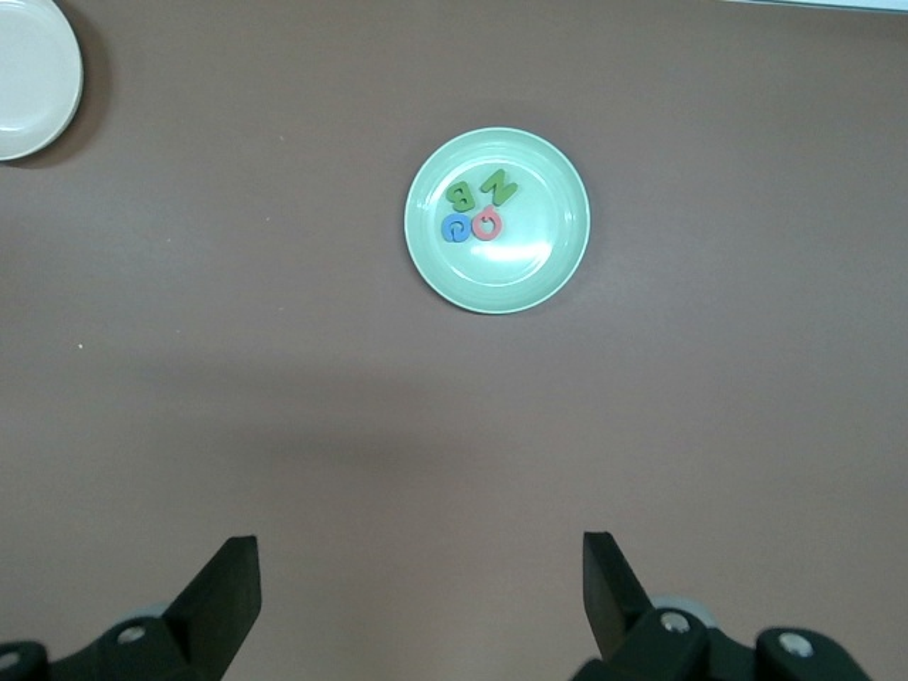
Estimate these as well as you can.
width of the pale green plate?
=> 198 millimeters
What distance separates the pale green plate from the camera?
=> 605 millimeters
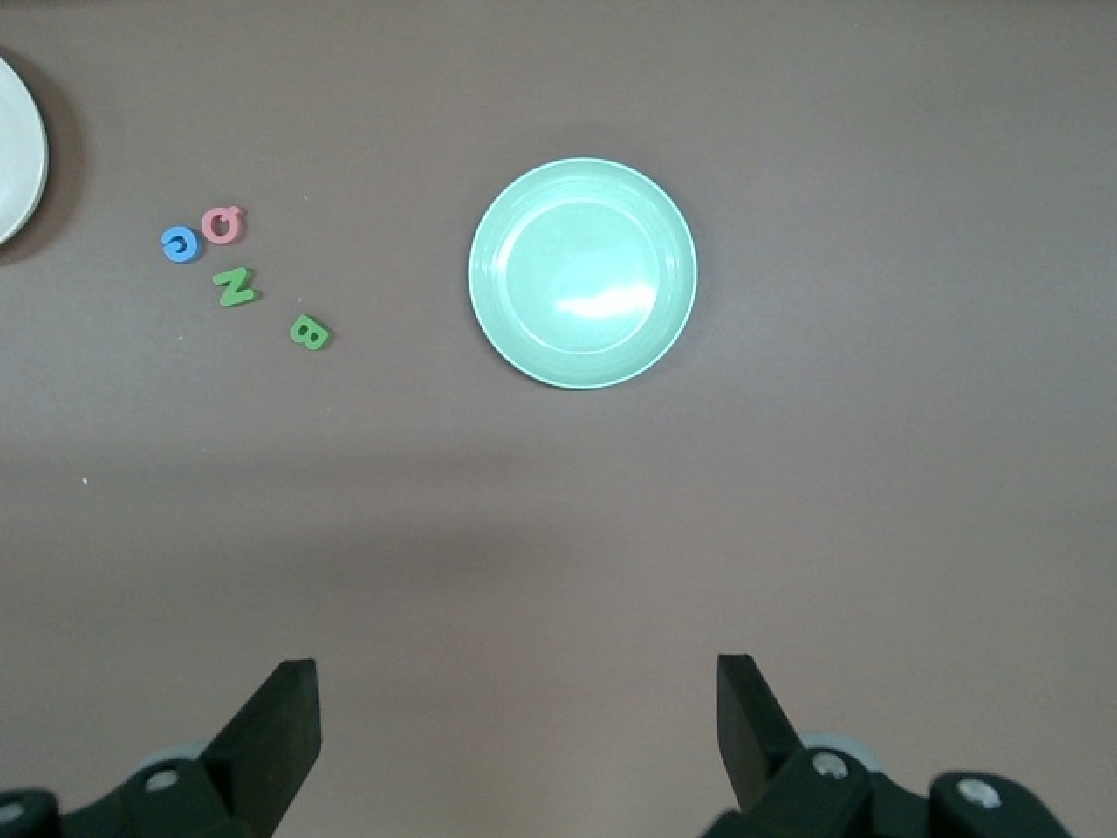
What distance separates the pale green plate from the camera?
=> 600 millimeters
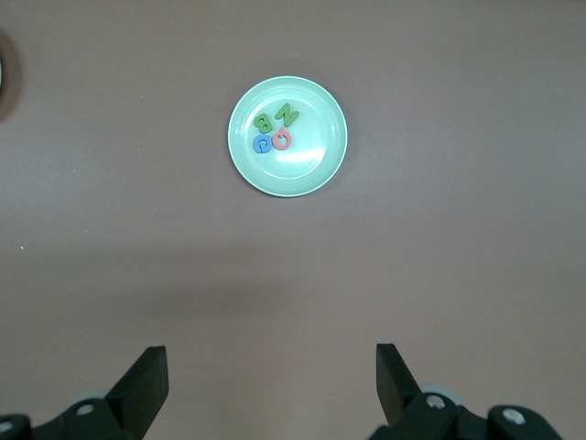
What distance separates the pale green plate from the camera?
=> 605 millimeters
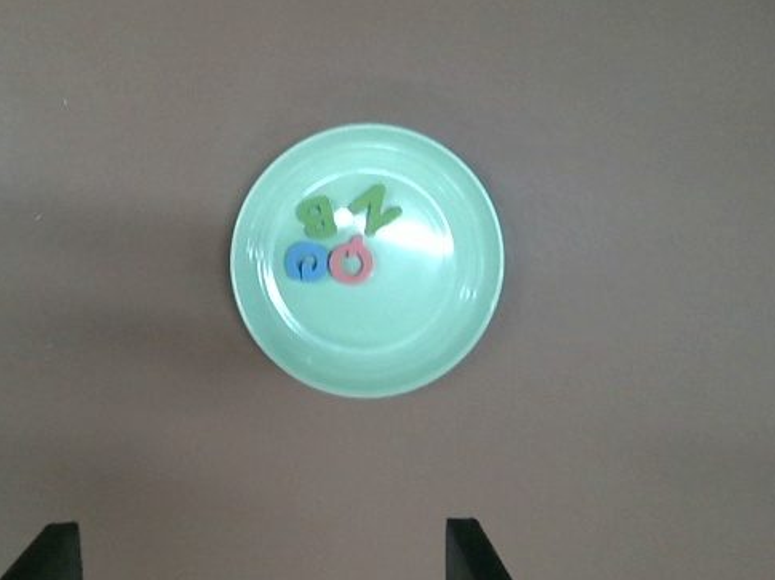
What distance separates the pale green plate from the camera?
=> 460 millimeters
